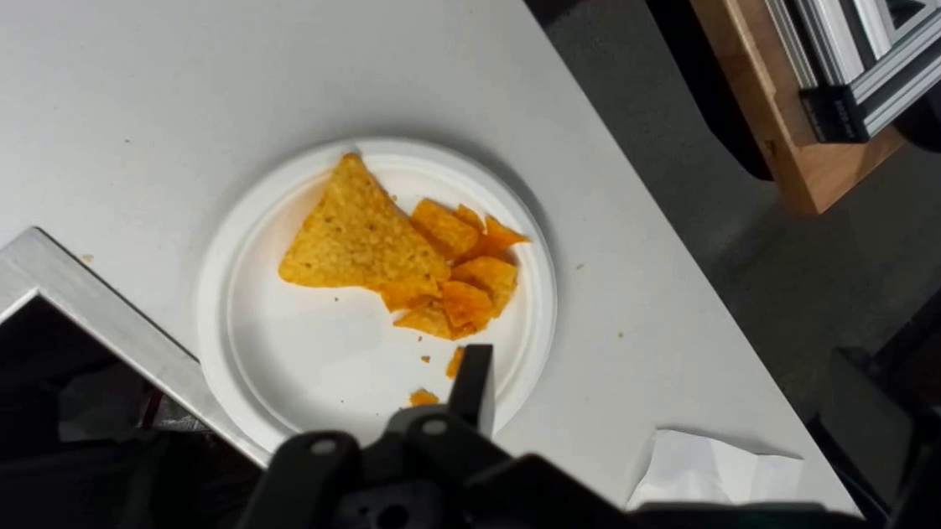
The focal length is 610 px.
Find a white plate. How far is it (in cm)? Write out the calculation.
Location: (311, 365)
Edges: (195, 309), (553, 271)
Apparent size = sqrt((553 - 195)^2 + (309 - 271)^2) = 360 px
Actual size ≈ 15.0 cm
Distance from the camera = focal length * actual size / apparent size = 610 * 15.0 / 360 = 25.4 cm
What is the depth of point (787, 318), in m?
1.50
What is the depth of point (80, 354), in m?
0.50
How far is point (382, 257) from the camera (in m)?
0.27
